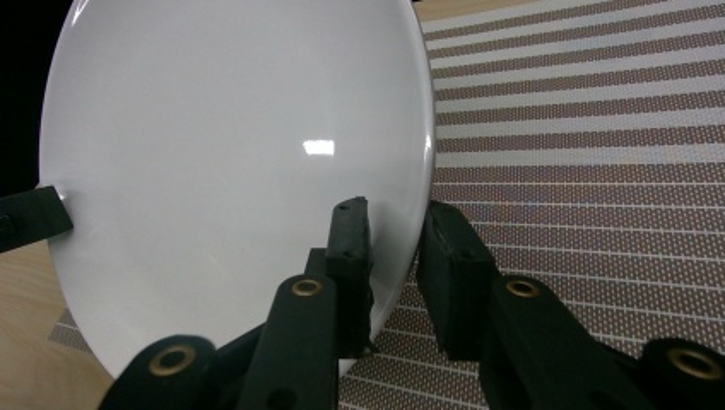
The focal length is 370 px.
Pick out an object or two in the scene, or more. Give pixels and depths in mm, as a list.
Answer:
- plate (231, 163): 155 mm

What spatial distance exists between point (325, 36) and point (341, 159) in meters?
0.040

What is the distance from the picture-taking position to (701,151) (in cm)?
17.9

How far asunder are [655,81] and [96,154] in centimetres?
29.8

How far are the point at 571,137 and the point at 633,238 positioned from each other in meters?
0.065

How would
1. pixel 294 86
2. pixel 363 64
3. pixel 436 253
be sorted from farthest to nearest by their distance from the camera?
pixel 294 86
pixel 363 64
pixel 436 253

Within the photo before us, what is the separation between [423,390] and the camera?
0.562 ft

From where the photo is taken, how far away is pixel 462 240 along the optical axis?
78 millimetres

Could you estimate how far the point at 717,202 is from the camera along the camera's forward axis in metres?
0.166

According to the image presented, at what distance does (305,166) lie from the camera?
0.443 feet

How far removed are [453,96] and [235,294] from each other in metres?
0.192

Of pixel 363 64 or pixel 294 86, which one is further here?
pixel 294 86

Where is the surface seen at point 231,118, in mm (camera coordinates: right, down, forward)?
(-54, -36, 154)

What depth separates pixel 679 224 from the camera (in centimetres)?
16.7

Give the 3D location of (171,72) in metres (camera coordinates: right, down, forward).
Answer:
(-0.085, -0.059, 0.165)

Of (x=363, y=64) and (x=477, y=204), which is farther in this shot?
(x=477, y=204)

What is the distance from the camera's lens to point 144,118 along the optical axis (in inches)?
6.76

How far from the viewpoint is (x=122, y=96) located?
6.86 inches
